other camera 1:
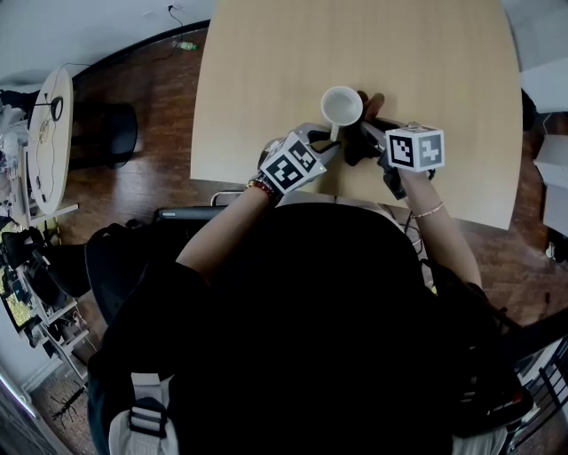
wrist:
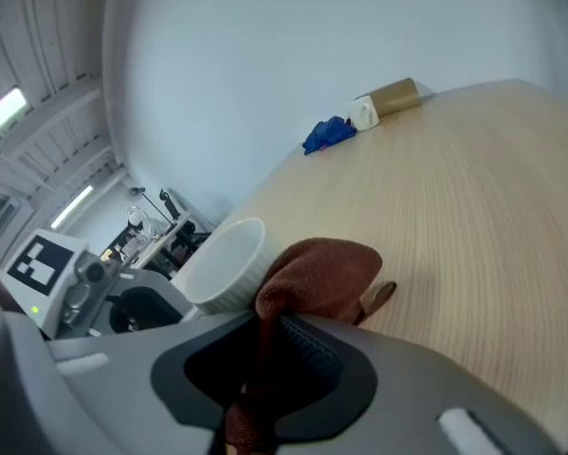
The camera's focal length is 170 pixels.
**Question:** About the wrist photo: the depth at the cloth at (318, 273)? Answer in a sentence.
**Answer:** Measured from the camera, the cloth at (318, 273) is 11.4 centimetres away.

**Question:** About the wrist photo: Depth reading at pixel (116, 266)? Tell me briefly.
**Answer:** The depth at pixel (116, 266) is 12.3 centimetres.

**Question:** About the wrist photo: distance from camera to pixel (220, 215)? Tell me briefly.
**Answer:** Along the camera's viewing axis, pixel (220, 215) is 216.2 centimetres out.

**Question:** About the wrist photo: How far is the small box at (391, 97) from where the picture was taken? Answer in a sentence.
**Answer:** The z-distance from the camera to the small box at (391, 97) is 43.6 centimetres.

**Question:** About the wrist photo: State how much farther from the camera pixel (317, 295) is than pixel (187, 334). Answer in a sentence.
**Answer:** The difference in camera distance, pixel (317, 295) minus pixel (187, 334), is 4.5 centimetres.

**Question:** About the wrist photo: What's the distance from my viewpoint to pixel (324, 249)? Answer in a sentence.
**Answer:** The estimated depth of pixel (324, 249) from the camera is 12.3 centimetres.

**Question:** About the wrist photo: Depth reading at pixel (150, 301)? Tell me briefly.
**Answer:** The range from the camera to pixel (150, 301) is 12.8 centimetres.

